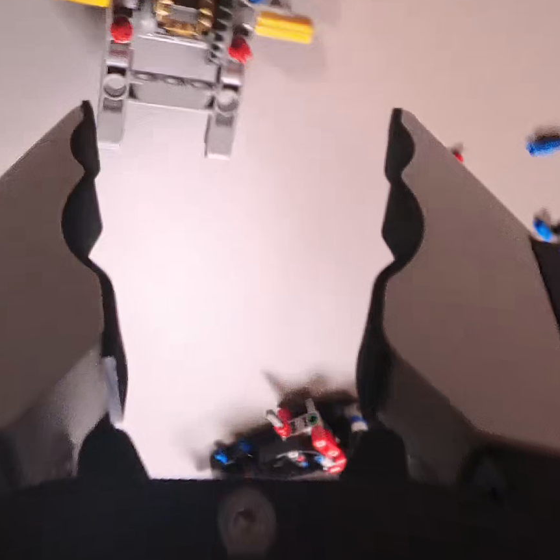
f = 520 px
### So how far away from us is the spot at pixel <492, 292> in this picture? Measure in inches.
about 3.3 inches

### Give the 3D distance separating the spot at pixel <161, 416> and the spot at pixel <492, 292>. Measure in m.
about 0.250 metres

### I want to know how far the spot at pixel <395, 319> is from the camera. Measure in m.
about 0.079 metres

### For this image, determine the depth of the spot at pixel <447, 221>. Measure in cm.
about 9.5 centimetres

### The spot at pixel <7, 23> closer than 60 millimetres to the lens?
no

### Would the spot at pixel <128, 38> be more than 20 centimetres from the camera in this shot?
no

